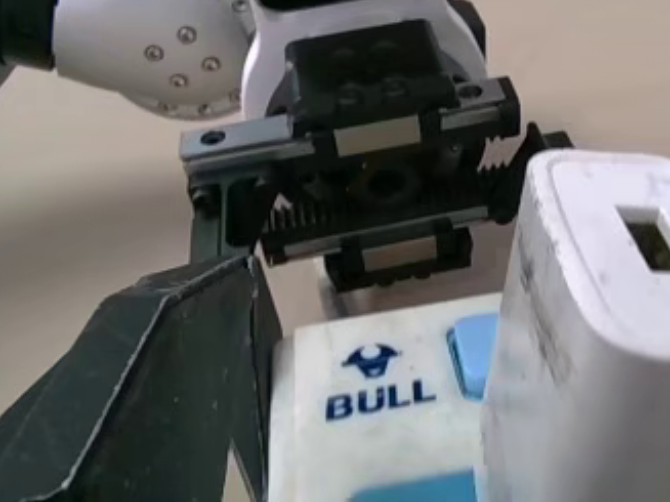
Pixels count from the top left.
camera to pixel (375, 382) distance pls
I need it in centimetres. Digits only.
14.7
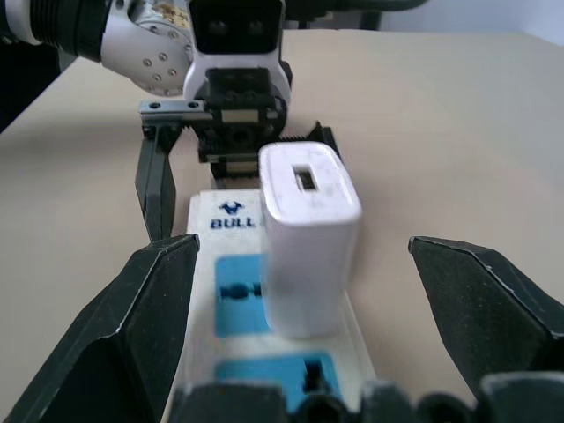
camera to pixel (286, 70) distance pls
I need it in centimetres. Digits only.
22.8
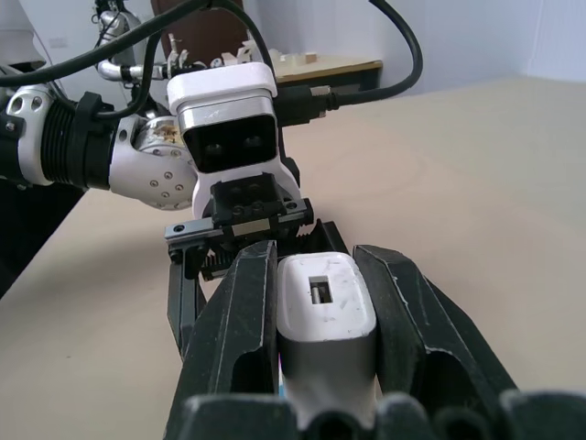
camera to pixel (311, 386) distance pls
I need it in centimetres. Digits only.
7.9
